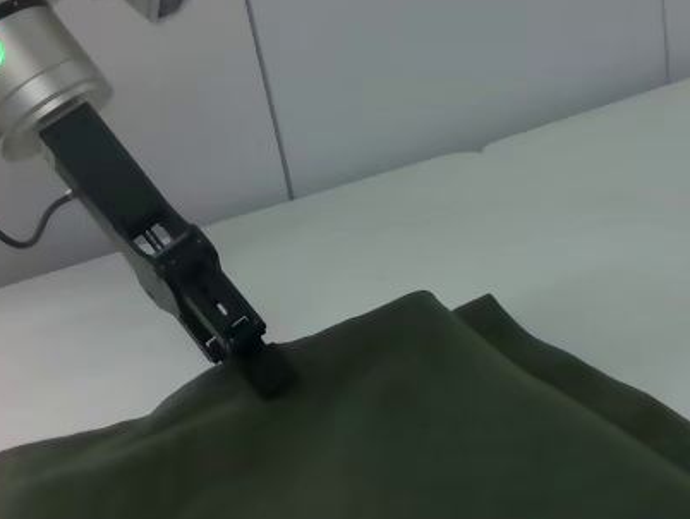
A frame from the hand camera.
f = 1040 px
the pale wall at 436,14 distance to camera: 851 millimeters
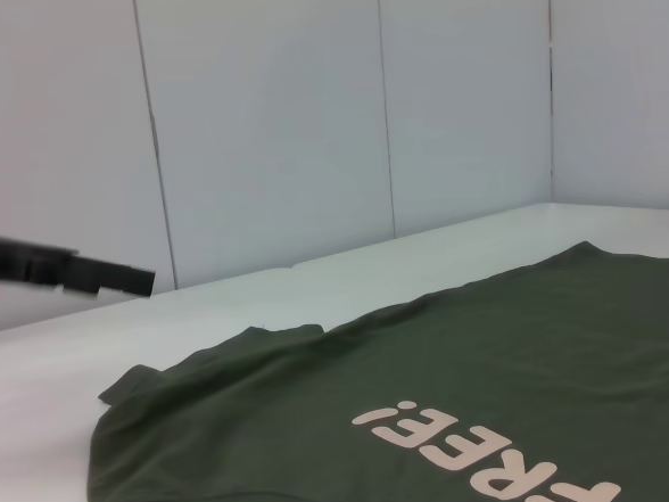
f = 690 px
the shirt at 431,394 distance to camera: 495 millimeters
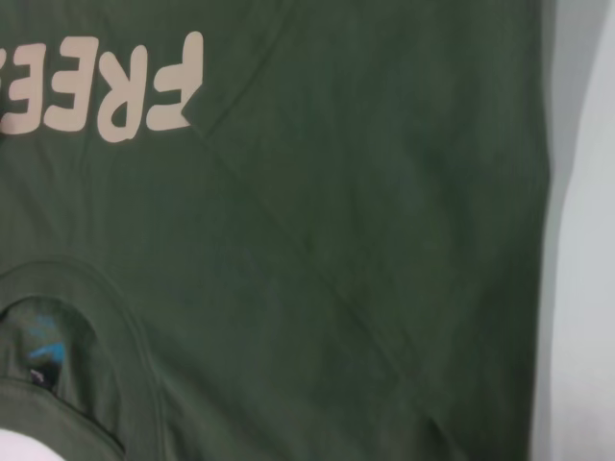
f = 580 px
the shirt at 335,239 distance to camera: 239 millimeters
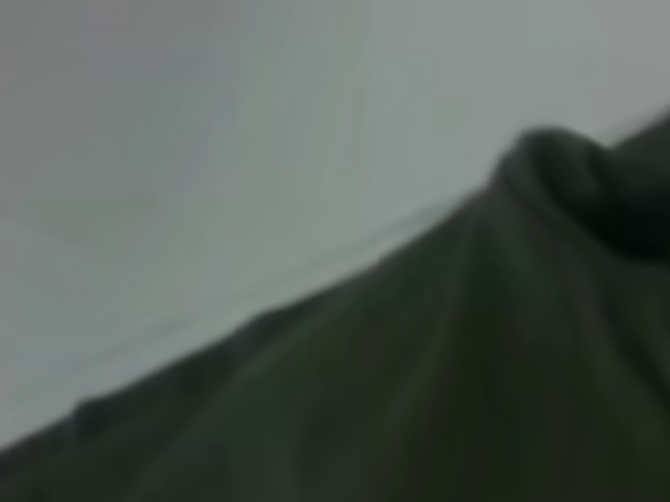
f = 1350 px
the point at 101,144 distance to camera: 586 millimeters
